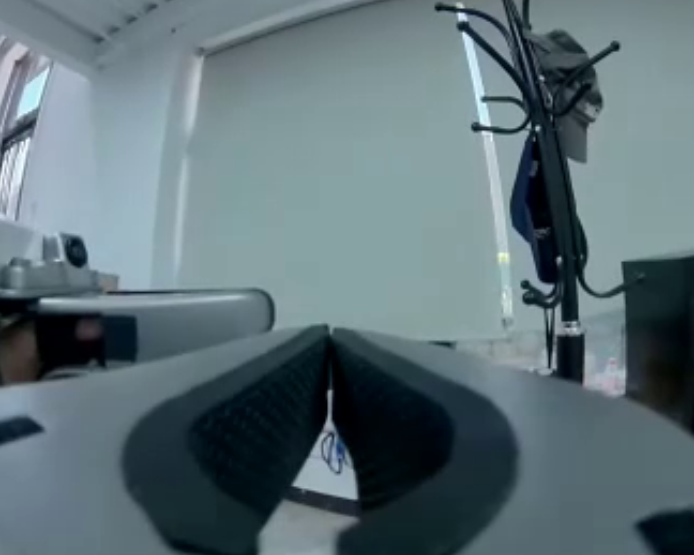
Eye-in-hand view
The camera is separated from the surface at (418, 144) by 1.37 m.
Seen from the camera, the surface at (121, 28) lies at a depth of 1.75 m.
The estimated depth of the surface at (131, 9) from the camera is 1.56 m.
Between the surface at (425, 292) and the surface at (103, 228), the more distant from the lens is the surface at (103, 228).
